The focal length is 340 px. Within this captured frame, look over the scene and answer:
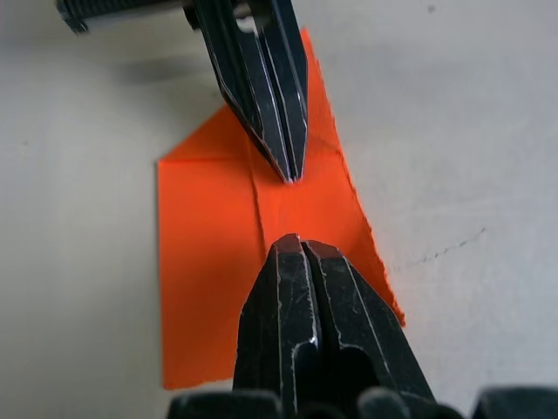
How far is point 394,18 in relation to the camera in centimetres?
18.0

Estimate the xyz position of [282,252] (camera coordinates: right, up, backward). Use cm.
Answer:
(0.1, -1.1, -8.0)

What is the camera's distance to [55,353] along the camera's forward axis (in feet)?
0.33

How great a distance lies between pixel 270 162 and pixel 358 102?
5.4 centimetres

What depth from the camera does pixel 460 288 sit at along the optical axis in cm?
11.6

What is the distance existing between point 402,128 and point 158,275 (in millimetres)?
114

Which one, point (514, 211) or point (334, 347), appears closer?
point (334, 347)

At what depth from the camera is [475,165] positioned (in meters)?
0.14

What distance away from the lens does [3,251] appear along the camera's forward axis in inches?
4.33

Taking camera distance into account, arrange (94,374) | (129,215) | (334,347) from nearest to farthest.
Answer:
(334,347) → (94,374) → (129,215)

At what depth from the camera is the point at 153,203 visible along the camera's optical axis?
0.404ft

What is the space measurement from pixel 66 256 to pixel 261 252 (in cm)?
6.5

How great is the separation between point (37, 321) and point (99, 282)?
2.0 centimetres

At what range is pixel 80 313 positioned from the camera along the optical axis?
0.10m

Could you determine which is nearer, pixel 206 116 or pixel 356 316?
pixel 356 316

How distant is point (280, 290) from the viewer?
68 mm

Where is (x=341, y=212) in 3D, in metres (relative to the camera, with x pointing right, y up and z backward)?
(0.023, -0.002, -0.126)

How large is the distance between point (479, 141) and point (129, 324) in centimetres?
15.3

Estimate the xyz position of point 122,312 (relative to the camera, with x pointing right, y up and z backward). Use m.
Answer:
(-0.049, -0.033, -0.106)

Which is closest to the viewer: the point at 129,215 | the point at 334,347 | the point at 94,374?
the point at 334,347

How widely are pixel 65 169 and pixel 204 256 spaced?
0.06 meters

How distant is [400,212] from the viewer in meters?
0.13

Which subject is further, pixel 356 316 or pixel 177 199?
pixel 177 199
